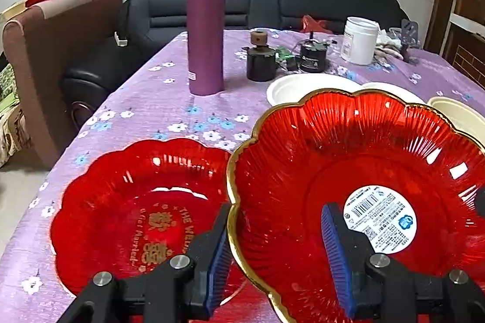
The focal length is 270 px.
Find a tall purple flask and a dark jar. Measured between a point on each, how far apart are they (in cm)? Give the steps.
Tall purple flask: pixel (206, 28), depth ≈ 39.3 cm
Dark jar: pixel (261, 59), depth ≈ 49.0 cm
Difference across the image ≈ 8.6 cm
Depth difference = 49.0 - 39.3 = 9.7 cm
Straight-line distance = √(difference across the image² + depth difference²) = √(8.6² + 9.7²) = 13.0 cm
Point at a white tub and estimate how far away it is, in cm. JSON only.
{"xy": [360, 39], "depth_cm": 59.4}
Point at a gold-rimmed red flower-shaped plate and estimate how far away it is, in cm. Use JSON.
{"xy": [370, 159], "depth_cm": 16.7}
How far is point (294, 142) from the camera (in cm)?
15.5
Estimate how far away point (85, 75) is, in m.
1.046
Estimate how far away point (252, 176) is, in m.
0.130
